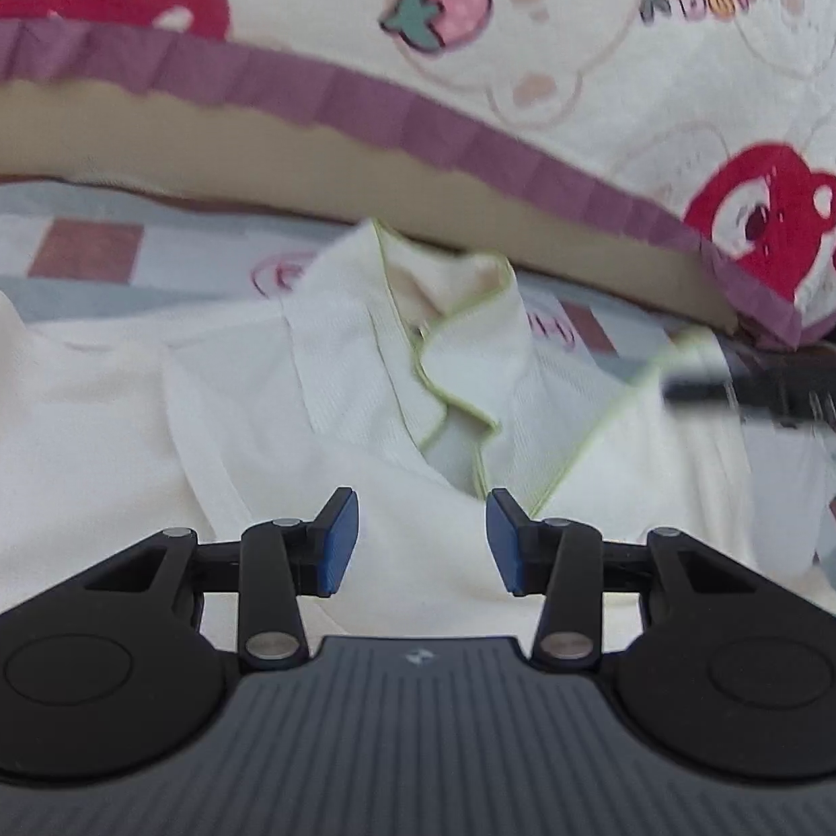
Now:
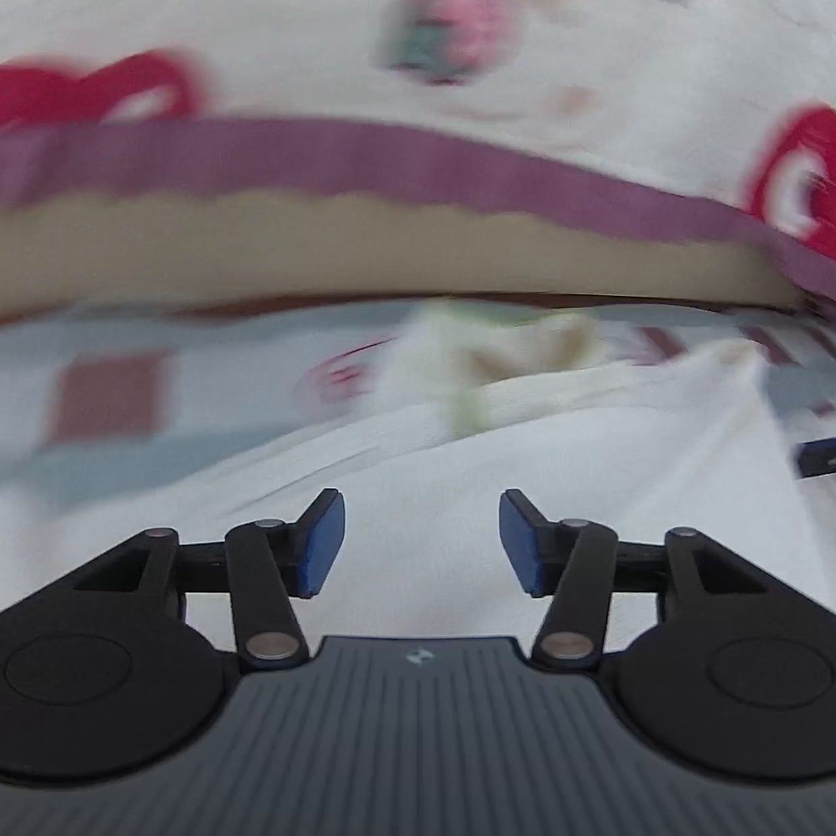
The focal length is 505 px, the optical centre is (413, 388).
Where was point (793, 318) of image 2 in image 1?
[726, 340]
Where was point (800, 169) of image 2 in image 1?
[751, 199]
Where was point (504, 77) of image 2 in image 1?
[478, 56]
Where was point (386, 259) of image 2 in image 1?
[345, 191]
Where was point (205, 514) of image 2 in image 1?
[143, 344]
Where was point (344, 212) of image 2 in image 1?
[317, 143]
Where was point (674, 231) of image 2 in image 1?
[614, 224]
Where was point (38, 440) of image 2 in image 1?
[18, 273]
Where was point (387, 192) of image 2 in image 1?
[357, 132]
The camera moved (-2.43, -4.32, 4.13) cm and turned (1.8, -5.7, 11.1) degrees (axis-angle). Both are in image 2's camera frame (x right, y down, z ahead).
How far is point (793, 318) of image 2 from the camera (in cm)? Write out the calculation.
In image 1: (726, 340)
Lens distortion: too large to triangulate
Depth: about 55.9 cm
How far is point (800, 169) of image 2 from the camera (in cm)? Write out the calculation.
In image 1: (751, 199)
Lens distortion: too large to triangulate
Depth: about 35.9 cm
